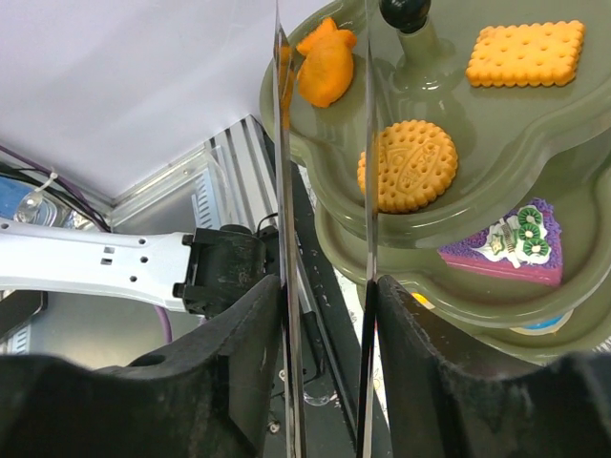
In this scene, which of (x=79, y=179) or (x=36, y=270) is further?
(x=79, y=179)

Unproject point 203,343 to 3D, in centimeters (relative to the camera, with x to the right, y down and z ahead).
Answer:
(-2.1, 2.4, 8.7)

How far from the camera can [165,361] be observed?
76 mm

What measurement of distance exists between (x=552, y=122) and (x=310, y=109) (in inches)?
5.16

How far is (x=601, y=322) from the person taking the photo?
327 mm

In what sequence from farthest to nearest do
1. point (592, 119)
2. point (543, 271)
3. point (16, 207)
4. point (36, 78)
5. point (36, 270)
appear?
point (16, 207)
point (36, 78)
point (36, 270)
point (543, 271)
point (592, 119)

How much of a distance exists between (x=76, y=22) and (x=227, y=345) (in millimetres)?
529

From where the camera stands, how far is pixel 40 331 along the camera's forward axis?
66.9 centimetres

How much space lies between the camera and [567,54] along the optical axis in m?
0.174

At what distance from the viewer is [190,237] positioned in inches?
14.86

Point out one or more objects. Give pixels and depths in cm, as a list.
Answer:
- purple cake slice (510, 253): 23.2 cm
- orange pastry (326, 66): 23.2 cm
- rectangular biscuit (525, 52): 18.5 cm
- round biscuit (409, 164): 18.9 cm
- top tier (609, 95): 15.8 cm

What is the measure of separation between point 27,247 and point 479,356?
14.87 inches

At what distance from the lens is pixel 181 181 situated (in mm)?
660

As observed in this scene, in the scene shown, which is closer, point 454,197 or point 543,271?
point 454,197

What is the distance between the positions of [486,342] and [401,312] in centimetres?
30.6

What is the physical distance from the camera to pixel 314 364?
0.439 meters

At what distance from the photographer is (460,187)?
181mm

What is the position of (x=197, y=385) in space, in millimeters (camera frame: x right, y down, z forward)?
(-15, 22, 59)
